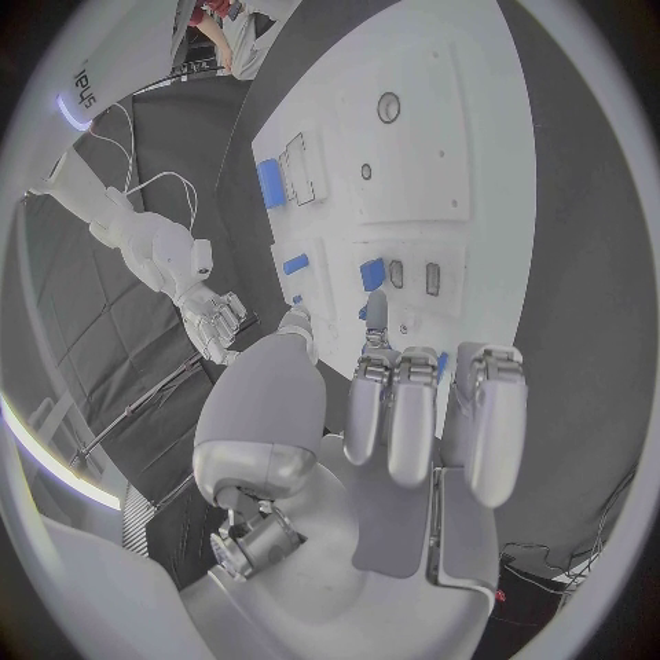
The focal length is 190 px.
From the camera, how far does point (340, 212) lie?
7.85 inches

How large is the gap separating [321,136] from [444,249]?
0.533 feet

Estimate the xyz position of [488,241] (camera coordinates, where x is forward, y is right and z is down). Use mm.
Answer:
(104, 115, -53)

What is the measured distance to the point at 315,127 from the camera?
16.4 centimetres

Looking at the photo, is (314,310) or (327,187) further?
(314,310)

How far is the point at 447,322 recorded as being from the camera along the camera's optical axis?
0.516ft

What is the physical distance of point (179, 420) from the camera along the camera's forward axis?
2.790 ft

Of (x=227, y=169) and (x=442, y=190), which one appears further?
(x=227, y=169)

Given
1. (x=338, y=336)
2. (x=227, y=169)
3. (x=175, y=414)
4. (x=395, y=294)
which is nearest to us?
(x=395, y=294)

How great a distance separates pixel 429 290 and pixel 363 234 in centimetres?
8.5

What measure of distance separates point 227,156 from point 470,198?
532 millimetres

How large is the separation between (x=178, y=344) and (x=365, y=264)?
3.141 ft

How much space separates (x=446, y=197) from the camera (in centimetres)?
11.1

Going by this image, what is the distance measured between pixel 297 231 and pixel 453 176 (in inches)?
8.88

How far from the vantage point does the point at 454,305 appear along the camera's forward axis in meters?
0.144

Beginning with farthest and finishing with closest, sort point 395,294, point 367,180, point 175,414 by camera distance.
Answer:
point 175,414
point 395,294
point 367,180

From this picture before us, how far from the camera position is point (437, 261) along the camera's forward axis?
0.463ft

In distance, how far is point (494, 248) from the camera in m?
0.102

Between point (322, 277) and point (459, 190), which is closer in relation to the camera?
point (459, 190)

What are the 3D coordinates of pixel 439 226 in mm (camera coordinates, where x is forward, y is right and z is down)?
(128, 86, -68)

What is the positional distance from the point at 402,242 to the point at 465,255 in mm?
58

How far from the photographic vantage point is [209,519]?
671 millimetres

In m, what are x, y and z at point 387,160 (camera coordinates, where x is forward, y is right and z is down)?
(0.131, 0.047, -0.117)
